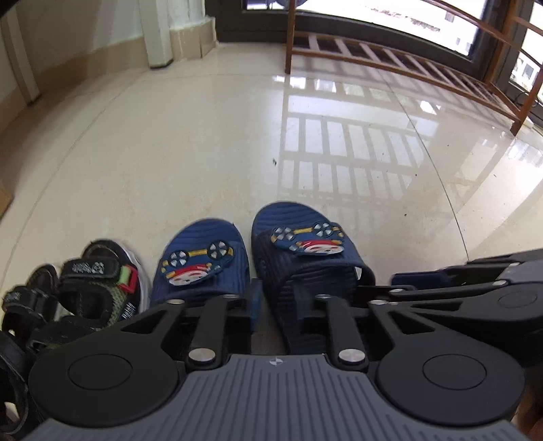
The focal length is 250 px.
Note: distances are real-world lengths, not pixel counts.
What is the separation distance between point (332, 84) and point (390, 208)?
31.8 centimetres

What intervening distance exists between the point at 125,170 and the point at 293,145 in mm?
234

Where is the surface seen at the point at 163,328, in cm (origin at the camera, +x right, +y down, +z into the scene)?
(-3.7, 3.4, 7.2)

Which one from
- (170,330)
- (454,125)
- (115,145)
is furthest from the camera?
(454,125)

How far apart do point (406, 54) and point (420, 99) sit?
22.8 cm

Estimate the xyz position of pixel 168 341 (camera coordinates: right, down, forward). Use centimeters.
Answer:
(-3.5, 3.8, 7.0)

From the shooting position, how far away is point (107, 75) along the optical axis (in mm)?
535

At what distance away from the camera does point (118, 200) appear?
270mm

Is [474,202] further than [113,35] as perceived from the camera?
No

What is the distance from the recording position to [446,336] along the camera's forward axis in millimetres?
63

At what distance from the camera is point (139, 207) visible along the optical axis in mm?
264

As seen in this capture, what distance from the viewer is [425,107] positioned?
1.472ft

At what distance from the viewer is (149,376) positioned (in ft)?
0.162

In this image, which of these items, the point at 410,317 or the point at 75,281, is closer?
the point at 410,317

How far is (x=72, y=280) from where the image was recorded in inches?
5.99

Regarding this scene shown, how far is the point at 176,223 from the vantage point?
25.5cm

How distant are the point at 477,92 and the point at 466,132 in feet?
0.884
